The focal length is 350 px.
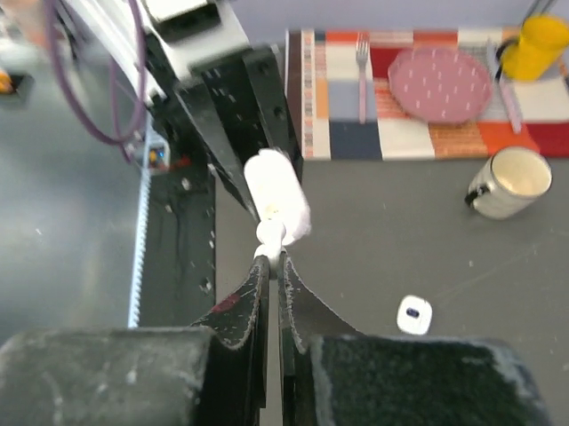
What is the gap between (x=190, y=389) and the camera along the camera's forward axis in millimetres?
30

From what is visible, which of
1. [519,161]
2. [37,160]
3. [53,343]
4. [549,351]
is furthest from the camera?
[37,160]

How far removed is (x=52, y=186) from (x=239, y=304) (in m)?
0.66

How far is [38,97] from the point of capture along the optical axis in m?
0.70

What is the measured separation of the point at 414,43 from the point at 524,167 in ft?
1.19

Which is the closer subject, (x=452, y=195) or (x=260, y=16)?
(x=452, y=195)

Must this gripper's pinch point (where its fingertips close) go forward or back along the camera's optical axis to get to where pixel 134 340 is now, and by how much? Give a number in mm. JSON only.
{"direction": "back", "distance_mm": 116}

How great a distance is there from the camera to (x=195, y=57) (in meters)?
0.25

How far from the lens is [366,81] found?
0.69m

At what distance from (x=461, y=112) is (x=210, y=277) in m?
0.54

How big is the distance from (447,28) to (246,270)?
68.0cm

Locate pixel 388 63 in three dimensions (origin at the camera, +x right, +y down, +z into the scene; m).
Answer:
(0.215, -0.314, 0.711)

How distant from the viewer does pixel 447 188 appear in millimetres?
598

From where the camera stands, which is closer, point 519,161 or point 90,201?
point 519,161

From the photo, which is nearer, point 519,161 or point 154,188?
point 519,161

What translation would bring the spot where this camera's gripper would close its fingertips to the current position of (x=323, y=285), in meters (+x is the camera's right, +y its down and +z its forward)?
(0.063, 0.087, 0.388)

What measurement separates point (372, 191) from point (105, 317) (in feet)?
1.54

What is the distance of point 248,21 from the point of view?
0.73m

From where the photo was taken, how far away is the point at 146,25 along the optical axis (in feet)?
1.20

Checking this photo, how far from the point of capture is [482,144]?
62.2 centimetres

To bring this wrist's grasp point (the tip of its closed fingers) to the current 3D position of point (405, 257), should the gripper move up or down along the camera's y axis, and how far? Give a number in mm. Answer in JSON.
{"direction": "down", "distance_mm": 46}

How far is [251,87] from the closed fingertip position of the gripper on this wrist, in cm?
16.0

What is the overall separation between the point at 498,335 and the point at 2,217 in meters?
0.82

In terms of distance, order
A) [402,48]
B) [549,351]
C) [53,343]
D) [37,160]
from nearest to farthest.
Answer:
1. [53,343]
2. [549,351]
3. [37,160]
4. [402,48]

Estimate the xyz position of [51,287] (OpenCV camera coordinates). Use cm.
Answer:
(-36.7, 11.2, 54.1)

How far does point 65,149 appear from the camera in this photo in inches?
25.46

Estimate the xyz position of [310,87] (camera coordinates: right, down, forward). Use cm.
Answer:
(5.3, -25.7, 69.4)
